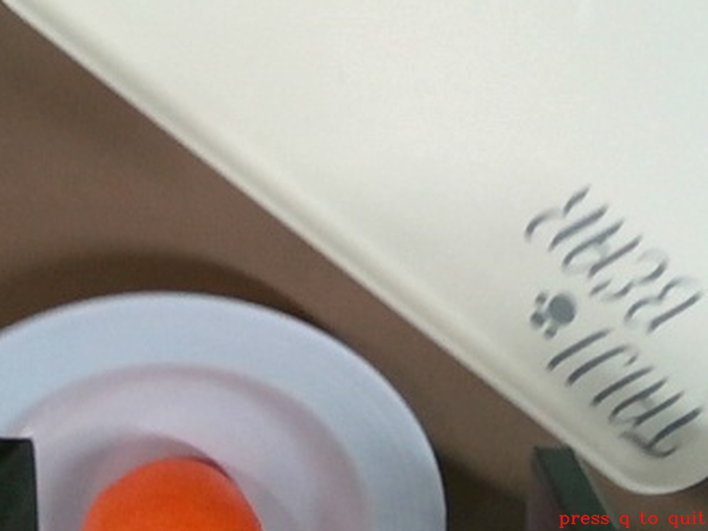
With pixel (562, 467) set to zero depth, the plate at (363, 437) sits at 186 mm.
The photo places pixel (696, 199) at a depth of 335 mm.
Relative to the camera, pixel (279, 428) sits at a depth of 336 mm.
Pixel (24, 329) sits 294 mm from the camera.
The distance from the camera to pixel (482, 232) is 327 mm.
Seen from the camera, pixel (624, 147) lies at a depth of 322 mm.
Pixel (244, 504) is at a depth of 339 mm.
